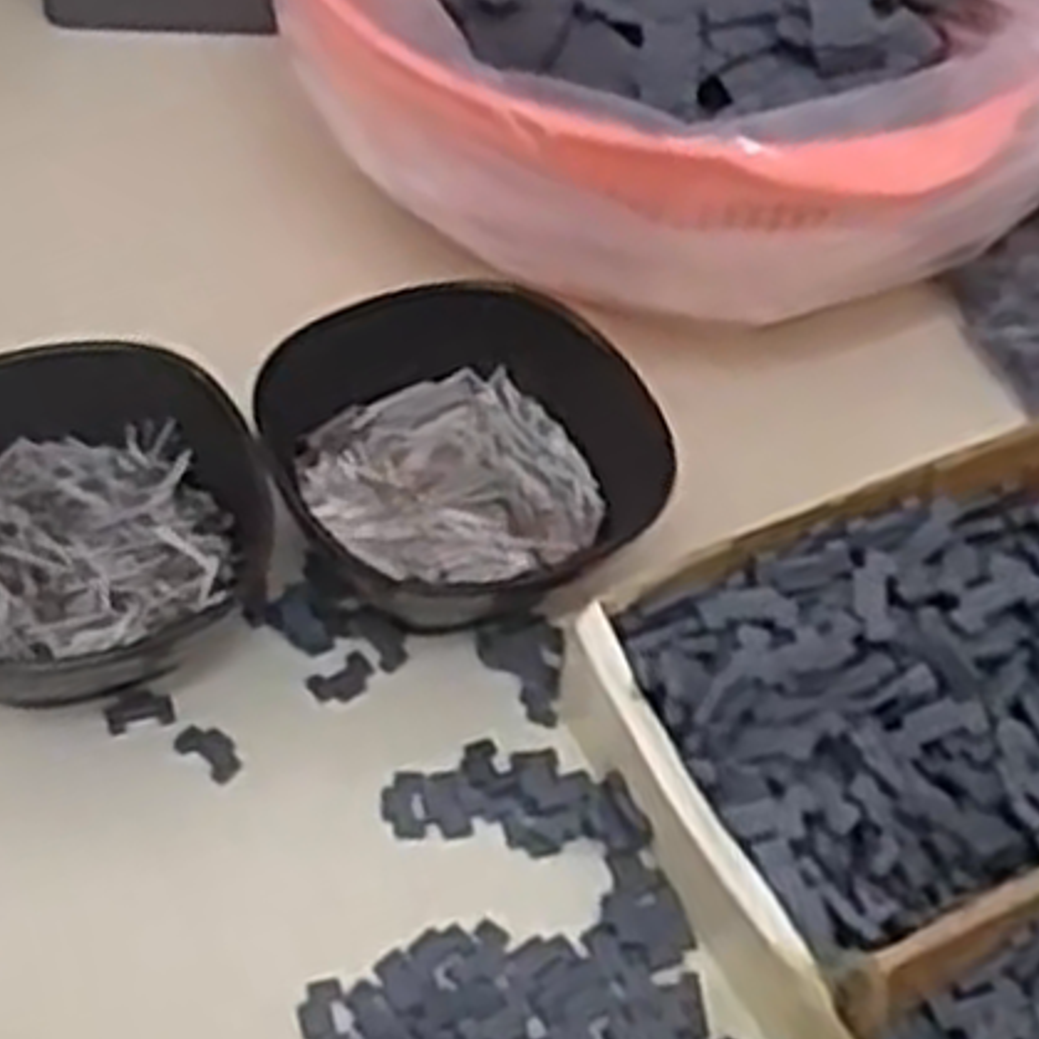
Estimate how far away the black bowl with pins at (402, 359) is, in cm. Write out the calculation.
Endpoints: (307, 547), (633, 367)
Actual size: about 10.7 cm
Size in the image = sqrt((633 - 307)^2 + (547 - 367)^2) = 372 px
Focal length: about 1890 px
Depth = focal length * actual size / size in the image = 1890 * 10.7 / 372 = 54.4 cm
